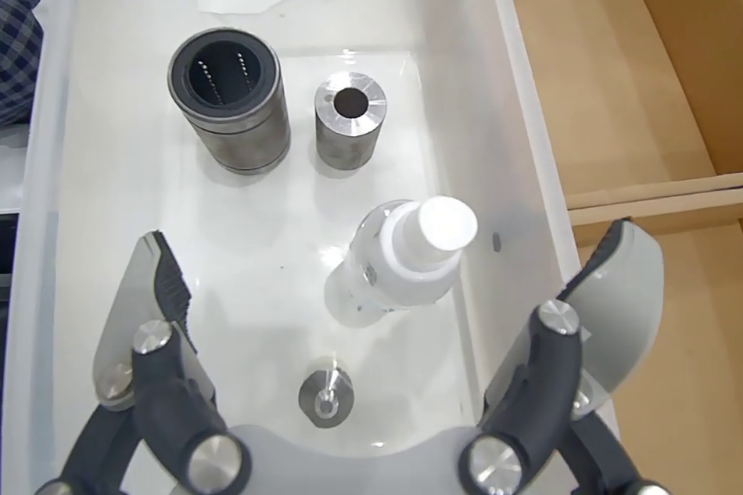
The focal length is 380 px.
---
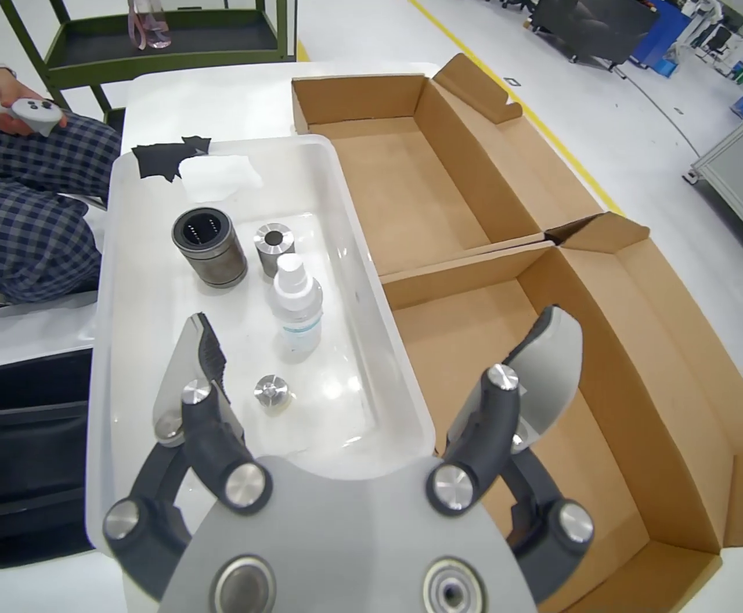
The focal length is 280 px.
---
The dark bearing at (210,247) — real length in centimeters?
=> 8.2
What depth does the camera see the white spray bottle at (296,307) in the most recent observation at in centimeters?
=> 19.2
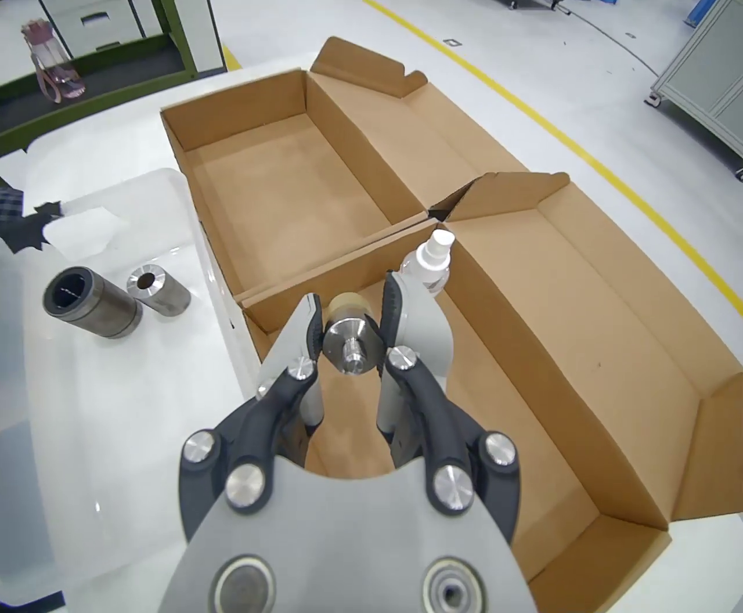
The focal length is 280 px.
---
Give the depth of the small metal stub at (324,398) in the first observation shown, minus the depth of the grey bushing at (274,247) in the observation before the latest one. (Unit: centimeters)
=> -11.0
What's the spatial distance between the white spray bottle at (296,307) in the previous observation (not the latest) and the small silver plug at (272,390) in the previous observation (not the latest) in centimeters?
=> 7.5
